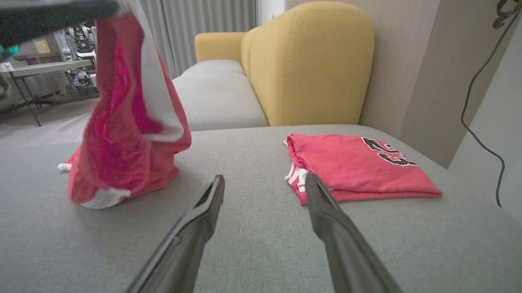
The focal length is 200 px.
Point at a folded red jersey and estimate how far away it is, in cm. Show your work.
Pixel: (358, 167)
Edge pixels: (290, 169), (414, 162)
Size in pixels = √((414 - 290)² + (169 - 162)²) = 124 px
Real size ≈ 21.5 cm
Depth = focal length × real size / size in pixels = 200 × 21.5 / 124 = 34.7 cm
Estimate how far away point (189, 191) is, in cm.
30.2
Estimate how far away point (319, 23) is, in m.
0.57
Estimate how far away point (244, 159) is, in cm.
37.6
